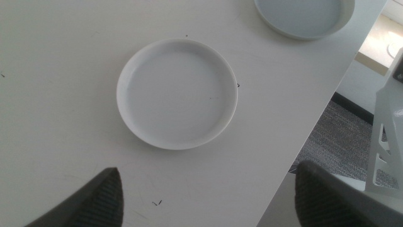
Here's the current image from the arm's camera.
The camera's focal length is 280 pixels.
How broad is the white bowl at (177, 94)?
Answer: 17.7 cm
